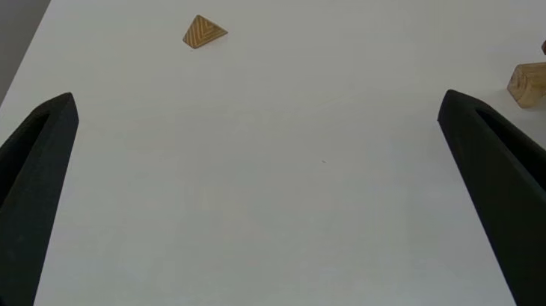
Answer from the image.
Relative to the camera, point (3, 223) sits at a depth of 8 centimetres.
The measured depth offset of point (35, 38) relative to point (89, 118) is 9 centimetres.
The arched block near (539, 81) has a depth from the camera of 44 centimetres.
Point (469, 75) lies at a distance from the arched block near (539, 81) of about 7 centimetres.
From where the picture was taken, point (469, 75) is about 50 centimetres away.
